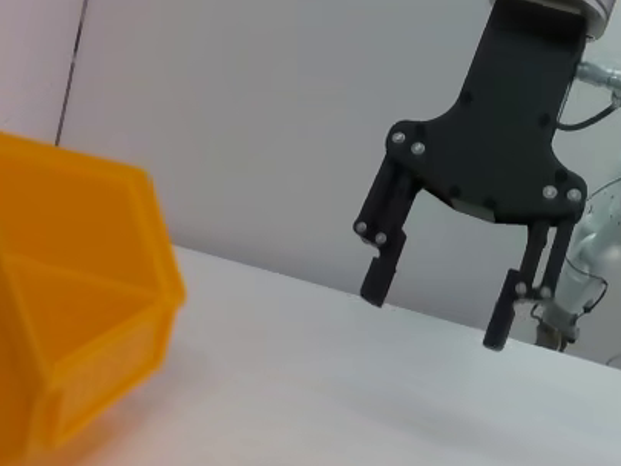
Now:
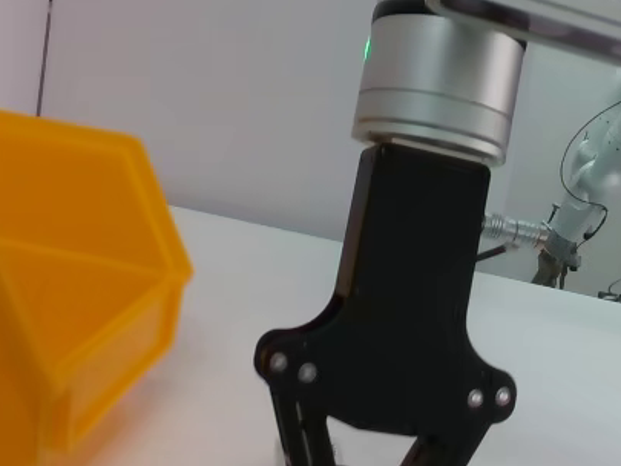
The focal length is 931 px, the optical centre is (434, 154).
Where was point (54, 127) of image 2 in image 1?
[68, 155]
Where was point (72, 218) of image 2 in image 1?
[78, 240]
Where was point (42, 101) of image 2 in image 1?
[60, 140]
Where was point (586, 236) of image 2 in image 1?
[585, 309]
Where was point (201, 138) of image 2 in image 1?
[207, 182]
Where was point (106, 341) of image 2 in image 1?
[99, 350]
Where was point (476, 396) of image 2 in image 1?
moved
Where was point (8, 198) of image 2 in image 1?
[20, 218]
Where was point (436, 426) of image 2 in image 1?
moved
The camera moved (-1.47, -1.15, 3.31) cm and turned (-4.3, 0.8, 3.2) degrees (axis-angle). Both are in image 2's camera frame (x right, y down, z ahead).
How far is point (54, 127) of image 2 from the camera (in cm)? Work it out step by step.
In image 1: (68, 155)
Lens distortion: small
With the camera's turn undone = (68, 155) rotated by (4.3, -0.8, -3.2) degrees = (51, 106)
Disparity in y = 106 - 127 = -21 px
Pixels from centre = 106 - 154 = -48 px
Depth = (focal length * move down - pixels from centre * move ahead) / disparity = (931 * (-1.15) - (-48) * 3.31) / (-21) = (-1070.65 - (-158.88)) / (-21) = -911.77 / (-21) = 43.4 cm
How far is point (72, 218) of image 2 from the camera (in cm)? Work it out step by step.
In image 1: (78, 240)
Lens distortion: small
With the camera's turn undone = (78, 240) rotated by (4.3, -0.8, -3.2) degrees = (68, 190)
Disparity in y = 190 - 218 = -28 px
Pixels from centre = 190 - 154 = 36 px
Depth = (focal length * move down - pixels from centre * move ahead) / disparity = (931 * (-1.15) - 36 * 3.31) / (-28) = (-1070.65 - 119.16) / (-28) = -1189.81 / (-28) = 42.5 cm
